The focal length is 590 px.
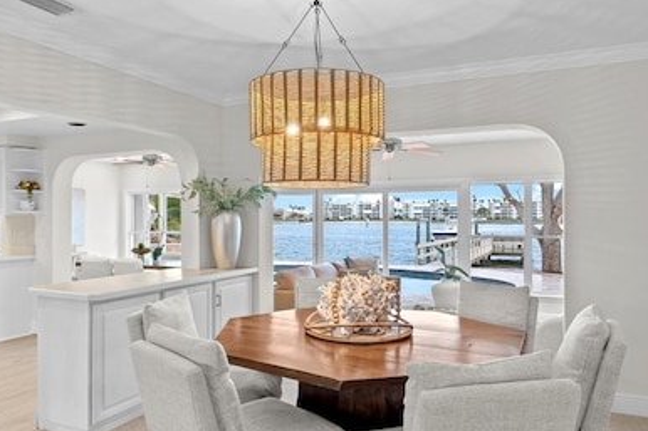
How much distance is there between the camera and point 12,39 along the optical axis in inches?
128

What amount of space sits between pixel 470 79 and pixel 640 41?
1078 mm

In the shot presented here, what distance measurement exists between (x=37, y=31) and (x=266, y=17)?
132 cm

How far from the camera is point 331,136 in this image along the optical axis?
259 centimetres

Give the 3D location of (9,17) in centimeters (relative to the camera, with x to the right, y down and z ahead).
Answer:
(-169, -106, 313)

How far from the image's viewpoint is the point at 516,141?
742cm

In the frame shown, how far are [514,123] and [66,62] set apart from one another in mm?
3018

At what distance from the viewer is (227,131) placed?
518cm

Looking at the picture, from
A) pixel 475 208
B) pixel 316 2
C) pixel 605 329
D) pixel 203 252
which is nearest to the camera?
pixel 605 329

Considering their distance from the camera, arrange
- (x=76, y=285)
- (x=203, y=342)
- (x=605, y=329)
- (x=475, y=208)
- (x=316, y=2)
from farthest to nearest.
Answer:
(x=475, y=208)
(x=76, y=285)
(x=316, y=2)
(x=605, y=329)
(x=203, y=342)

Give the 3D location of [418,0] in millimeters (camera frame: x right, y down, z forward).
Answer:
(479, -1092, 3044)

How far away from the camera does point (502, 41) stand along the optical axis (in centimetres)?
372

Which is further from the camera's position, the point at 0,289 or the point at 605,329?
the point at 0,289

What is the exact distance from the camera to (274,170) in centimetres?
268

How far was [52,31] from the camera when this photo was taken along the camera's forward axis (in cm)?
337

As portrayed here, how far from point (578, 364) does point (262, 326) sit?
1.44 metres

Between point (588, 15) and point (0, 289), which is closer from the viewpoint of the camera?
point (588, 15)

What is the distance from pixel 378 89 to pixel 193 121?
2.55 meters

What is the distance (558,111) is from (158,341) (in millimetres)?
3244

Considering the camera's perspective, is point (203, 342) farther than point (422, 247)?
No

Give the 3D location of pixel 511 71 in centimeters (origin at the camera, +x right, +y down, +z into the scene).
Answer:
(131, -101, 422)

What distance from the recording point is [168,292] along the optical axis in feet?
12.9

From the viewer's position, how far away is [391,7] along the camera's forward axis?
3131 mm
